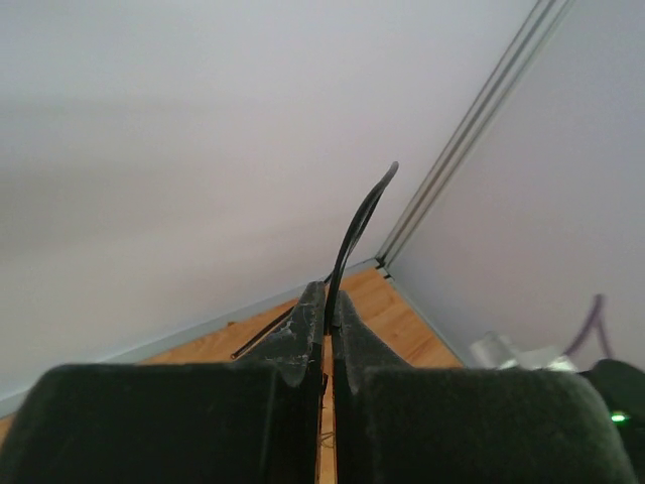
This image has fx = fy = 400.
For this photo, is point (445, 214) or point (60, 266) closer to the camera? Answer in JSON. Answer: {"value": "point (60, 266)"}
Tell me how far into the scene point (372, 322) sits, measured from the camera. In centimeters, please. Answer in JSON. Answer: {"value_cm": 75.2}
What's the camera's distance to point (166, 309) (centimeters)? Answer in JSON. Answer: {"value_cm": 54.6}
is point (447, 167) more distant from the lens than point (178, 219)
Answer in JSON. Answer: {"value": true}
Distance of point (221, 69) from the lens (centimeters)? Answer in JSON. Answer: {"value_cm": 33.6}
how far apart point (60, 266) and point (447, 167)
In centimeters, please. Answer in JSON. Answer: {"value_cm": 63.7}
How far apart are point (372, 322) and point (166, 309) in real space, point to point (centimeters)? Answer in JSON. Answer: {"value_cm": 37.6}
